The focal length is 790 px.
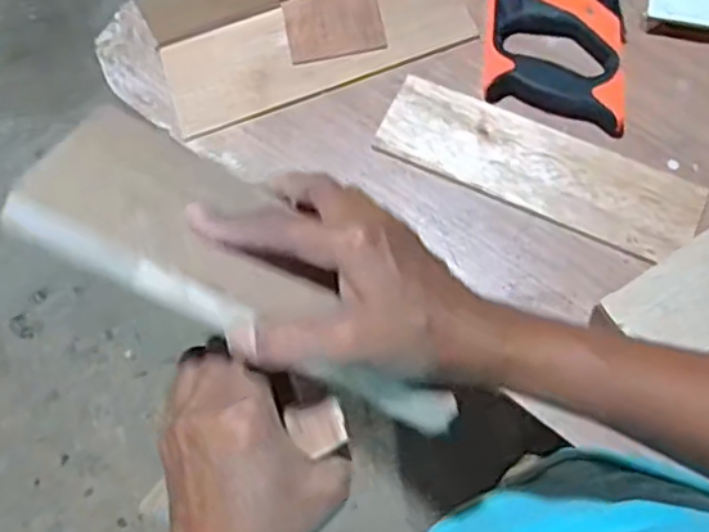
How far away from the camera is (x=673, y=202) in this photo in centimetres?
58.6

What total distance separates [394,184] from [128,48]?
27.1 cm

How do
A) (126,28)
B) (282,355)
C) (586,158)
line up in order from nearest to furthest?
(282,355)
(586,158)
(126,28)

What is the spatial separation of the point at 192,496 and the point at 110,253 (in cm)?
10.9

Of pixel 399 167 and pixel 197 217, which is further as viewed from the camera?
pixel 399 167

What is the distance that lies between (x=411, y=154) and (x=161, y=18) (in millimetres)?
237

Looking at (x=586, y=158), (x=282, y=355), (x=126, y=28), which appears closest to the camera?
(x=282, y=355)

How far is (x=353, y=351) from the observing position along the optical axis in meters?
0.334

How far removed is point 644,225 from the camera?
58.6cm

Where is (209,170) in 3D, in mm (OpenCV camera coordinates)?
(-115, -79, 645)

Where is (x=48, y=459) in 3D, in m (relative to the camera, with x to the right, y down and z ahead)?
(-0.501, 0.313, 1.408)

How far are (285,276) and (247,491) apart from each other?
0.298ft

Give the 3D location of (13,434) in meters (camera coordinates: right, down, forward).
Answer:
(-0.567, 0.277, 1.431)

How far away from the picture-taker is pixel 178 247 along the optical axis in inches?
13.63

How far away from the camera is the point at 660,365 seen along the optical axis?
1.114 ft

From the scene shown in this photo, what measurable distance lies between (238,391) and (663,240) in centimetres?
37.1

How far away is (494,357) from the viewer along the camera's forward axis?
34.1cm

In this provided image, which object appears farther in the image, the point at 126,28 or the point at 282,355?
the point at 126,28

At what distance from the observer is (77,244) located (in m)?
0.328

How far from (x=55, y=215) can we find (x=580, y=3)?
481 mm

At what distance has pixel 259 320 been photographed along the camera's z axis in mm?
340

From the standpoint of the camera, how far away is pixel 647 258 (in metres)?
0.578

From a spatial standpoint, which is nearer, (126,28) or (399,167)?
(399,167)
